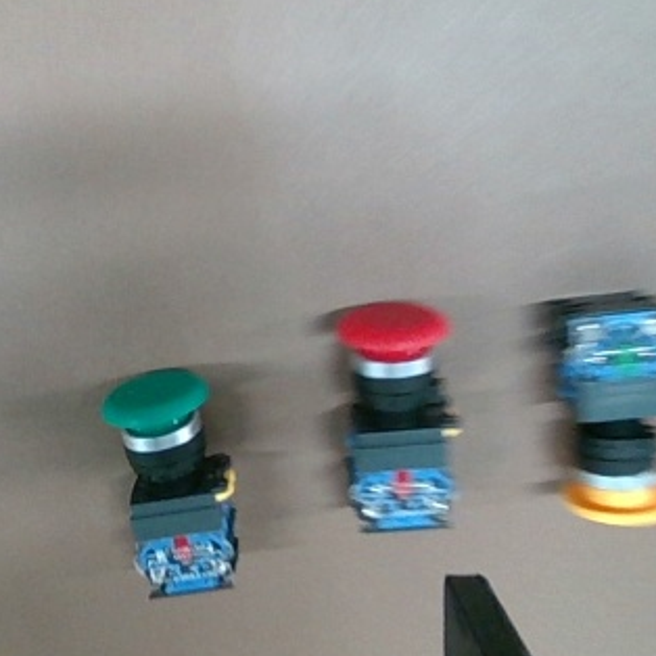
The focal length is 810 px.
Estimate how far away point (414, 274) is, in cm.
29.0
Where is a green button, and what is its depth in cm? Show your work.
Pixel: (155, 404)
Endpoints: (112, 424), (201, 380)
Span in pixels = √((201 - 112)² + (424 - 380)²) = 99 px
Real span ≈ 3.6 cm
Depth = focal length · real span / span in pixels = 810 · 3.6 / 99 = 29.5 cm
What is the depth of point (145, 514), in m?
0.286
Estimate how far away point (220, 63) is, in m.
0.274
